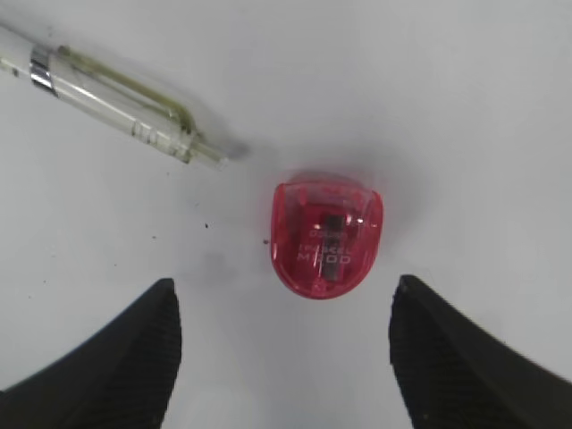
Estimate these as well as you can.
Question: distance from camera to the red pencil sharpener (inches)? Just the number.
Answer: 6

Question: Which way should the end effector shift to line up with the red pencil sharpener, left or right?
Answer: right

